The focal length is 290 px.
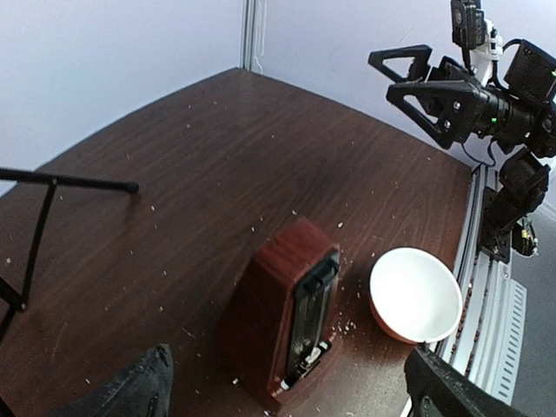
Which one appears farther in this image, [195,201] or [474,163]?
[474,163]

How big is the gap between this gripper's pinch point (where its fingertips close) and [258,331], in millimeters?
70

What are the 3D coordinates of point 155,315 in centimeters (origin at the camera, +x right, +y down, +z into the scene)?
(-14.6, 11.1, 29.3)

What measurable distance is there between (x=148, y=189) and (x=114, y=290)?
174 millimetres

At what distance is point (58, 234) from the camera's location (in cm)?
33.9

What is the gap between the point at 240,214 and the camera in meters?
0.407

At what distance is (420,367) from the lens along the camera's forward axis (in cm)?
8.0

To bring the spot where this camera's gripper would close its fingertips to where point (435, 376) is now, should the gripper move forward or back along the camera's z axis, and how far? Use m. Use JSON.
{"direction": "back", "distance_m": 0.023}

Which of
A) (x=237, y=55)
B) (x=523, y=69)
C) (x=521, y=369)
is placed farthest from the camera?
(x=237, y=55)

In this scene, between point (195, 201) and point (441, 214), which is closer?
point (195, 201)

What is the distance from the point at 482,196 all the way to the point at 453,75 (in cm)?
37.6

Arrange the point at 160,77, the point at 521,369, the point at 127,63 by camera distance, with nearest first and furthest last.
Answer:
the point at 521,369
the point at 127,63
the point at 160,77

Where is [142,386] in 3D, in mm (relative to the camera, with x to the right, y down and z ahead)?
(-44, 52, 72)

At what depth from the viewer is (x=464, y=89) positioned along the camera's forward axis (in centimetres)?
20.2

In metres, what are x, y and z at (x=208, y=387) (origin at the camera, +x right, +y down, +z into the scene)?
(-0.078, 0.170, 0.251)

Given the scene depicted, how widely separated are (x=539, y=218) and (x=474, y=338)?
404mm

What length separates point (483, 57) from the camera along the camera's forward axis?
0.212m

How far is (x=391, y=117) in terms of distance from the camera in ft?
2.248

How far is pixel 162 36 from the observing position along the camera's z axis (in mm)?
532

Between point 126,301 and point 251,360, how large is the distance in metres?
0.195

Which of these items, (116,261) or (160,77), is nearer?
(116,261)

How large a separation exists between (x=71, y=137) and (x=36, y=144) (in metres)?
0.078

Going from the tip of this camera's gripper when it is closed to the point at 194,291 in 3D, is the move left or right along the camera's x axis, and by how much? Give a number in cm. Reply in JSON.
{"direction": "left", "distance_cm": 10.8}

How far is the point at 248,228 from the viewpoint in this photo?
0.391 meters

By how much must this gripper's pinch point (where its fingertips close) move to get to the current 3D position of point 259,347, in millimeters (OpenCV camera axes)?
(-18, 30, 77)

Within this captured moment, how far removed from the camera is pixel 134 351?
10.28 inches

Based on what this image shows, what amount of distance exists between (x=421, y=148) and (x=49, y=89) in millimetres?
775
